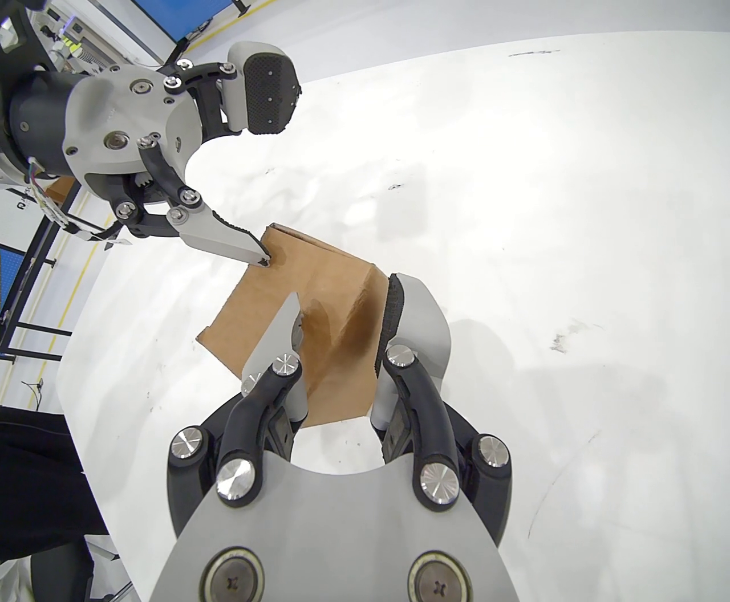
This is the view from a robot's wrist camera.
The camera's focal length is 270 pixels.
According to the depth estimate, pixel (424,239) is 7.7 inches from the camera.
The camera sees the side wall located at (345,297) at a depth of 4.5 inches.
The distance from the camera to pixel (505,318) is 6.1 inches.
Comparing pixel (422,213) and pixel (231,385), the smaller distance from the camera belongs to pixel (422,213).
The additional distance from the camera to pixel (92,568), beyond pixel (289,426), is 23.9 inches.
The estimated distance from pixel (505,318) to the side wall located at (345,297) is 4.0 inches.
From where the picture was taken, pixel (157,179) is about 5.3 inches away.
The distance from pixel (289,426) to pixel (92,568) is 46.8 inches.
